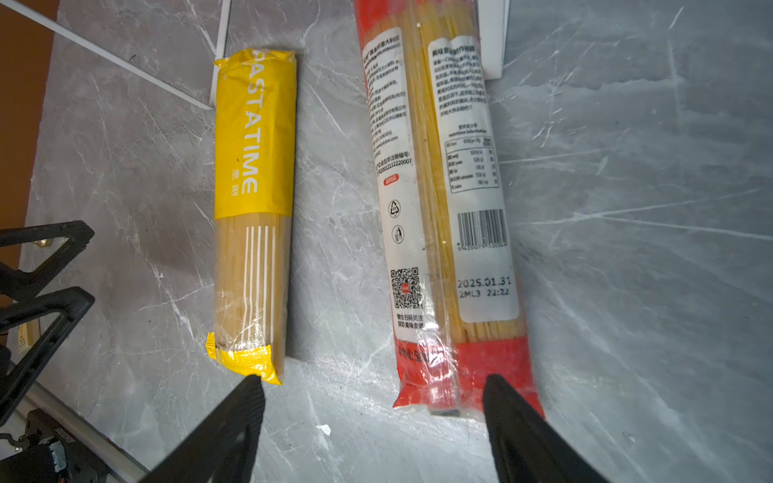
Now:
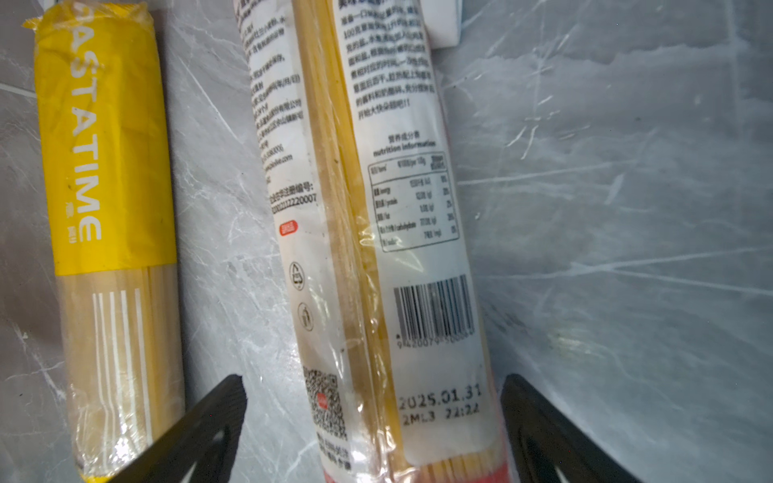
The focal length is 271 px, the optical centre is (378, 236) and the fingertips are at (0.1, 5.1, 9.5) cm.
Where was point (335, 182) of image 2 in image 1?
[424, 152]
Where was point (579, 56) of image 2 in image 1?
[579, 85]
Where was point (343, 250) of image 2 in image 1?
[425, 191]
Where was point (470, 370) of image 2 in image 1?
[504, 268]
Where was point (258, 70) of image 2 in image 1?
[378, 89]
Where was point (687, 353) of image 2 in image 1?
[652, 270]
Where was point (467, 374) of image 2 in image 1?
[502, 269]
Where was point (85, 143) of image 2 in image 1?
[252, 133]
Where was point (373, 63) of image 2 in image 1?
[451, 85]
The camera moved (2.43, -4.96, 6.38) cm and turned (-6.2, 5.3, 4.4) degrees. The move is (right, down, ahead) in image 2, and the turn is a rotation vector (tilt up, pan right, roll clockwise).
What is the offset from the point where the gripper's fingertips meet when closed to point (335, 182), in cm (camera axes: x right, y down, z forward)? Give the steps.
In image 1: (424, 152)
Lens distortion: small, but non-square pixels can throw off triangulation
Depth: about 10.0 cm
Right of the camera = (x - centre x) * depth / focal length = (335 - 378) * 10.0 / 271 = -1.6 cm
Down from the camera = (y - centre y) * depth / focal length = (182 - 236) * 10.0 / 271 = -2.0 cm
Offset = (right, down, depth) - fingertips = (-1.6, -2.0, 10.0) - (0.1, 5.1, 9.5) = (-1.7, -7.1, 0.5) cm
Between the fingers? no
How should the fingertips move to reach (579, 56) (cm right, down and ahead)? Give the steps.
In image 1: (579, 85)
Lens distortion: small
Corrected for the turn = (579, 85) rotated by (6.2, -5.3, -4.4) degrees = (542, 40)
Shift in x = 542 - 579 = -37 px
Pixels from centre = 542 - 378 = 164 px
Depth = (focal length * move right - pixels from centre * move ahead) / shift = (271 * 2.43 - 164 * 6.38) / (-37) = (658.53 - 1046.32) / (-37) = -387.79 / (-37) = 10.5 cm
Right of the camera: about 7.8 cm
Down from the camera: about -6.5 cm
Offset = (right, down, depth) - fingertips = (7.8, -6.5, 10.5) - (0.1, 5.1, 9.5) = (7.7, -11.6, 1.0) cm
Between the fingers? no
